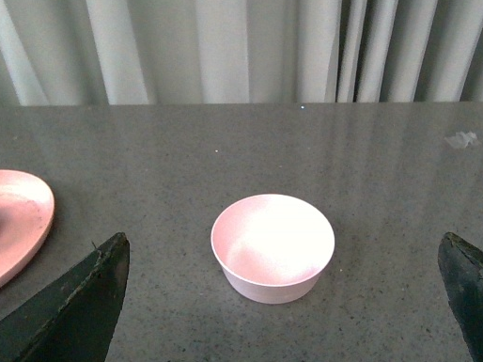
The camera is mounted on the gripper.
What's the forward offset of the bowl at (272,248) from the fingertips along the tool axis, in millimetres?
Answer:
227 mm
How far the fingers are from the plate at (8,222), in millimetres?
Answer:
446 mm
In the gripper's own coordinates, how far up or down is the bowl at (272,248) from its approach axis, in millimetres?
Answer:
217 mm down
